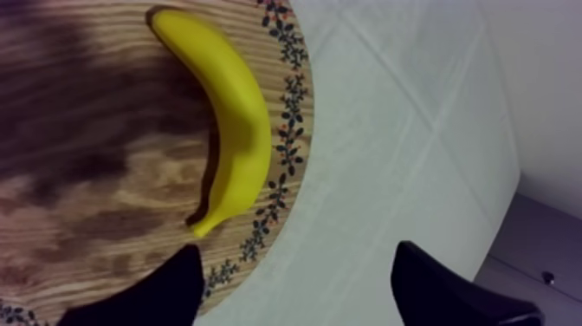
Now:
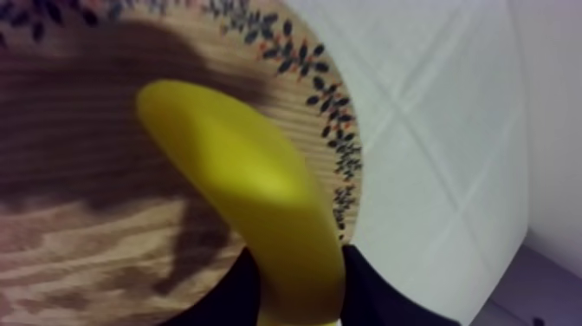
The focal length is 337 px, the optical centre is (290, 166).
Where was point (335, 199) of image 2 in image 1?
[287, 89]
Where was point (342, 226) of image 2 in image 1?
[300, 119]
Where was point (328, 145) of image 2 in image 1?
[270, 33]
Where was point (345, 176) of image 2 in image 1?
[292, 65]
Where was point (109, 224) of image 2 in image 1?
[77, 110]
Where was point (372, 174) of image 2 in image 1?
[325, 73]
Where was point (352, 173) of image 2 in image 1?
[298, 63]
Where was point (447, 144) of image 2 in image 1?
[403, 54]
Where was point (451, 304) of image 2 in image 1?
[448, 245]
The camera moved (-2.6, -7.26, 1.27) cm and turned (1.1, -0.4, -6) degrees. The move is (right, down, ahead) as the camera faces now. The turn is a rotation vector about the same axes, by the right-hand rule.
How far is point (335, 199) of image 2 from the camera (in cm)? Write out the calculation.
In image 1: (287, 89)
Lens distortion: small
Without the rotation = (287, 89) rotated by (-1.1, 0.4, 6) degrees = (297, 96)
Parallax in y = 96 - 199 = -103 px
Pixels from centre = 96 - 166 = -70 px
Depth = (focal length * move down - pixels from centre * move ahead) / parallax = (337 * (-7.26) - (-70) * 1.27) / (-103) = (-2446.62 - (-88.9)) / (-103) = -2357.72 / (-103) = 22.9 cm
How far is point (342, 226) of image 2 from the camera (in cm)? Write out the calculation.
In image 1: (300, 119)
Lens distortion: small
Without the rotation = (300, 119) rotated by (-1.1, 0.4, 6) degrees = (307, 127)
Parallax in y = 127 - 226 = -99 px
Pixels from centre = 127 - 166 = -39 px
Depth = (focal length * move down - pixels from centre * move ahead) / parallax = (337 * (-7.26) - (-39) * 1.27) / (-99) = (-2446.62 - (-49.53)) / (-99) = -2397.09 / (-99) = 24.2 cm
